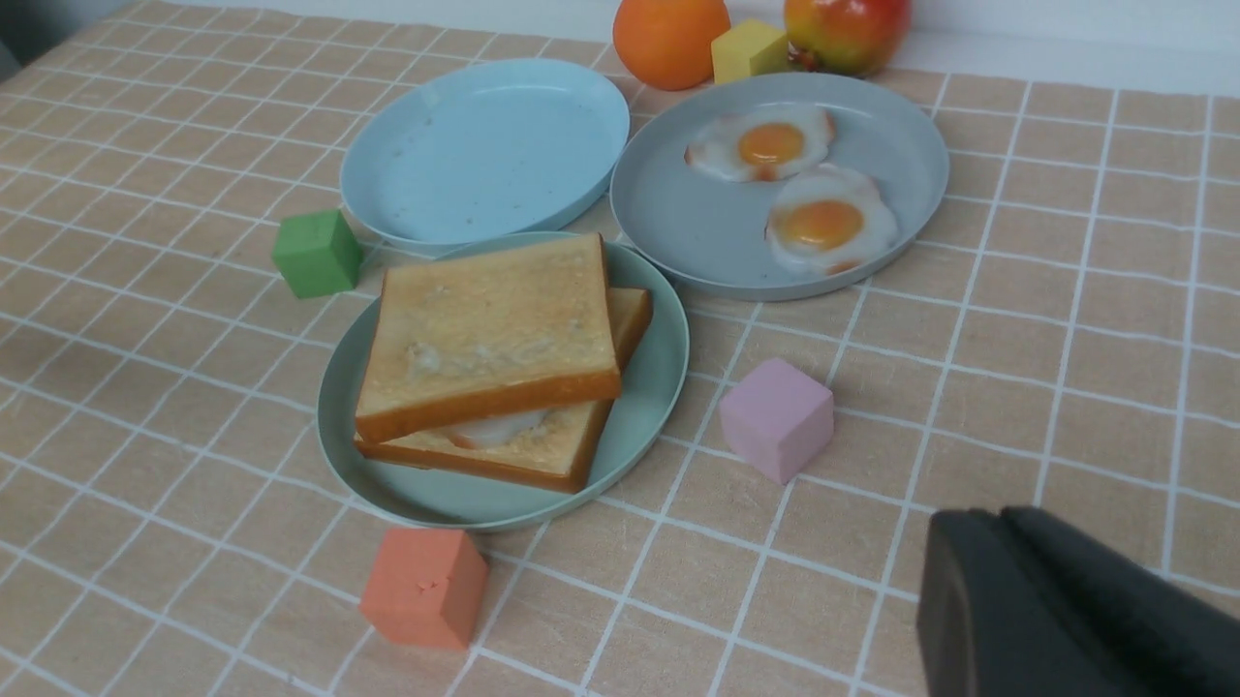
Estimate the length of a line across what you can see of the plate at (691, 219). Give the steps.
Actual span ≈ 18.3 cm
Edges: (617, 219), (947, 154)
Span in pixels = √((947 - 617)² + (219 - 154)²) = 336 px
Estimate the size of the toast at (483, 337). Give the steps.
Actual span ≈ 11.4 cm
Edges: (369, 358), (608, 315)
Span in pixels = √((608 - 369)² + (358 - 315)²) = 243 px
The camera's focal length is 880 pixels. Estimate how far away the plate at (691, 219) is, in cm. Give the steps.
Depth = focal length × actual span / span in pixels = 880 × 18.3 / 336 = 47.9 cm
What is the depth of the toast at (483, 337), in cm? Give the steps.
Depth = focal length × actual span / span in pixels = 880 × 11.4 / 243 = 41.3 cm
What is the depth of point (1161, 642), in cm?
8.3
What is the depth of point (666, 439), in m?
0.409
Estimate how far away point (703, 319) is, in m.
0.453
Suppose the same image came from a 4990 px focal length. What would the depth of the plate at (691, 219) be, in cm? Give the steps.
Depth = focal length × actual span / span in pixels = 4990 × 18.3 / 336 = 271.8 cm
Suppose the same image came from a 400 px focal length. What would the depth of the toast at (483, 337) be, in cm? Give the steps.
Depth = focal length × actual span / span in pixels = 400 × 11.4 / 243 = 18.8 cm
